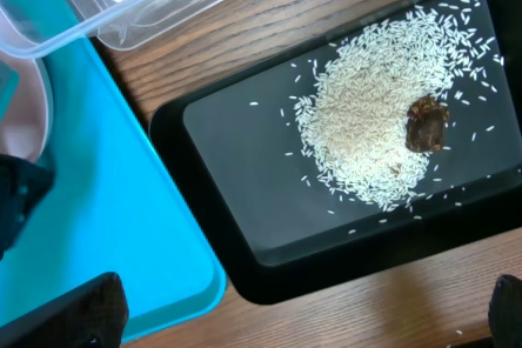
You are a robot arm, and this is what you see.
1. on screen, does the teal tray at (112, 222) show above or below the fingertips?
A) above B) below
A) above
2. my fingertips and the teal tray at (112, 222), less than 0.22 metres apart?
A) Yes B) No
B) No
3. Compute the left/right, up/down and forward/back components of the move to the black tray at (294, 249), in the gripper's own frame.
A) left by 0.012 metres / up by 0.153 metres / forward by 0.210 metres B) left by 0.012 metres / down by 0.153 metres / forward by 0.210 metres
B) left by 0.012 metres / down by 0.153 metres / forward by 0.210 metres
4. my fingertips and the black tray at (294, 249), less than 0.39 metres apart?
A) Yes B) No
A) Yes
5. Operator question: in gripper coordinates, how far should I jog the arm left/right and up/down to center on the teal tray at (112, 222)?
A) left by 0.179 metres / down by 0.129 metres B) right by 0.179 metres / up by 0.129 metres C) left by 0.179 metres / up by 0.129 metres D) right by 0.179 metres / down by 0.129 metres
A) left by 0.179 metres / down by 0.129 metres
